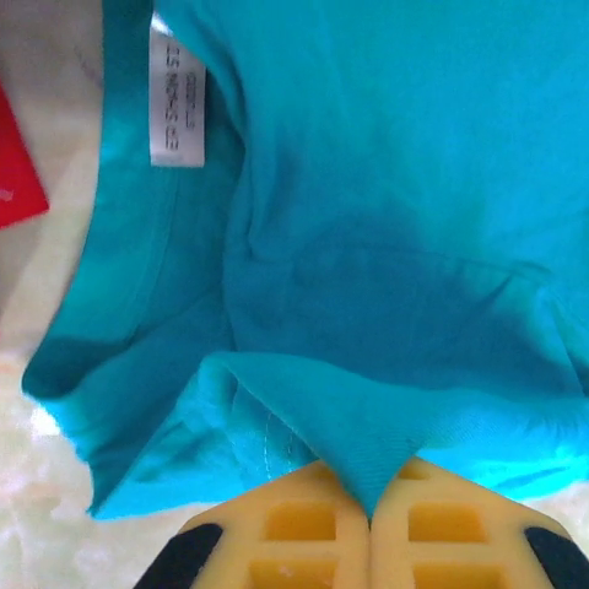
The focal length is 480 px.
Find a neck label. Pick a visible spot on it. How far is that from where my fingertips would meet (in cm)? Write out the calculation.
Where the fingertips would meet: at (370, 444), depth ≈ 9.5 cm
Neck label: at (176, 92), depth ≈ 14.6 cm
Forward = object depth − fingertip depth = 14.6 − 9.5 = 5.1 cm
Right of the fingertips ≈ -5.8 cm
Down from the fingertips ≈ -9.1 cm
Distance = √(forward² + right² + down²) = √(5.1² + (-5.8)² + (-9.1)²) = 11.9 cm
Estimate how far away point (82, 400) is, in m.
0.153
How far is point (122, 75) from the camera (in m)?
0.141
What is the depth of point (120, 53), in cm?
13.9
